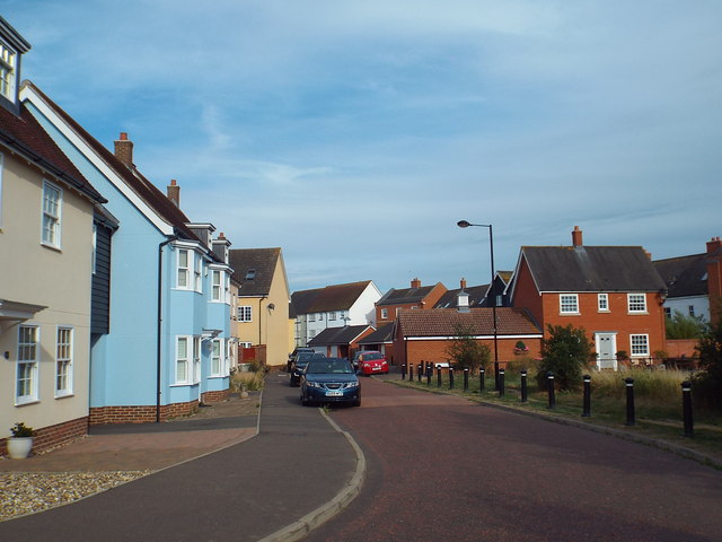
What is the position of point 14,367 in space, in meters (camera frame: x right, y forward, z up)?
(-6.20, 12.12, -1.72)

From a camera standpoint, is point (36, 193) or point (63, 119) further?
point (63, 119)

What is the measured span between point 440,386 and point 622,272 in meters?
24.9

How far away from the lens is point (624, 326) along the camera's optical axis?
47.9m

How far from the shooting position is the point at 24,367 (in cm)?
1279

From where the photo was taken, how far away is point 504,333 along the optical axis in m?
47.0

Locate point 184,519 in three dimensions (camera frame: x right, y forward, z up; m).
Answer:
(-1.86, 7.17, -2.63)

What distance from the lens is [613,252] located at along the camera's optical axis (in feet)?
168

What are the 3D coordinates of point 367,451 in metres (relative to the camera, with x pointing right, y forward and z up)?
(0.12, 12.62, -3.34)

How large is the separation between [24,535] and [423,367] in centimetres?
3522

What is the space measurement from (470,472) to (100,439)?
8.97 metres

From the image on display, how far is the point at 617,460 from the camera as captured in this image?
1098 centimetres

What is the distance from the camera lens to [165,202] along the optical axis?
93.5 feet

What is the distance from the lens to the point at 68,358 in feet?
48.2

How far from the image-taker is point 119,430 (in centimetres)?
1703

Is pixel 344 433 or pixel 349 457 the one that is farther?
pixel 344 433

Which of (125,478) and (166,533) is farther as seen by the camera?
(125,478)

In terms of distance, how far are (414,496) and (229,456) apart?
4.21 meters

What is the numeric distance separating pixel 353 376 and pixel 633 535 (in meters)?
16.9

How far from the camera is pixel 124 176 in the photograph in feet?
69.8

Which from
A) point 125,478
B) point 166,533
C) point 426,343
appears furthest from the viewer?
point 426,343

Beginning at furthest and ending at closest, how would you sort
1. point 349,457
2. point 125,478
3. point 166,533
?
point 349,457, point 125,478, point 166,533

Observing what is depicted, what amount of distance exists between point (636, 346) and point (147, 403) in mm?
38208
